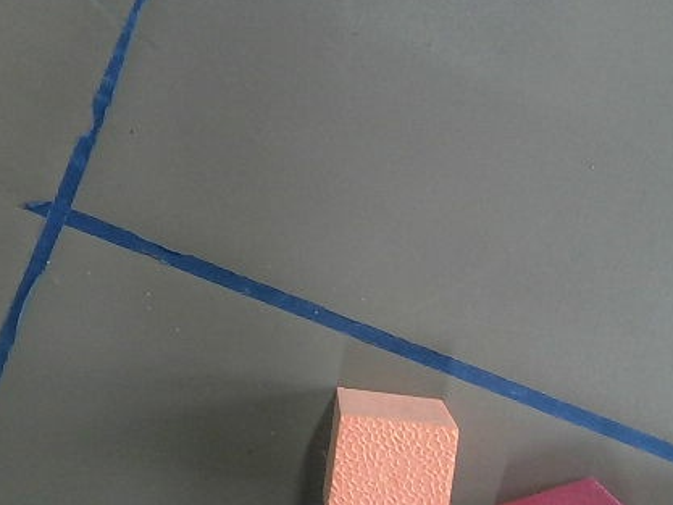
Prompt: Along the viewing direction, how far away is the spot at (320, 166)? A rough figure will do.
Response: 0.42 metres.

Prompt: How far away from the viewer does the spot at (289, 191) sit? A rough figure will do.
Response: 0.42 metres.

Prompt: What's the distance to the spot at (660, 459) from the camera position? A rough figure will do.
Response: About 0.43 metres.

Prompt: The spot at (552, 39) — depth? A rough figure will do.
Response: It's roughly 0.42 metres from the lens.

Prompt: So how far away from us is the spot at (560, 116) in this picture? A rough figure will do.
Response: Approximately 0.42 metres.

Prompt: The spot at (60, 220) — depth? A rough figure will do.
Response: Approximately 0.42 metres.

